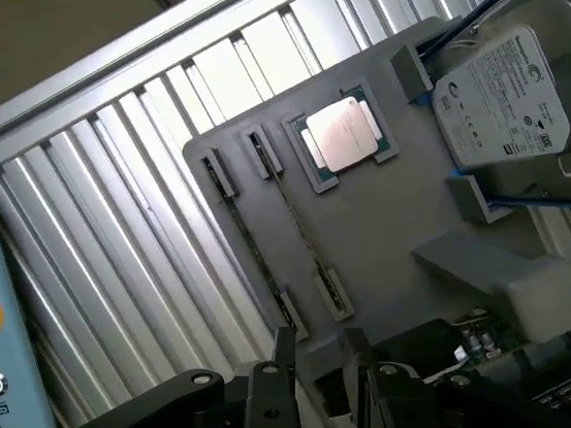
point-to-point distance the CPU at pixel 346,135–the hard drive at pixel 506,97: 102mm
the spot at 180,62 / the spot at 380,262 distance: 207mm
the spot at 230,240 camera distance: 299mm
the hard drive at pixel 506,97 distance to camera: 202mm
depth of the CPU at pixel 346,135: 277mm
lens-to-spot at 180,62 distance: 298mm
the spot at 362,240 depth (from camera): 296mm
the spot at 261,249 / the spot at 211,336 distance: 82mm
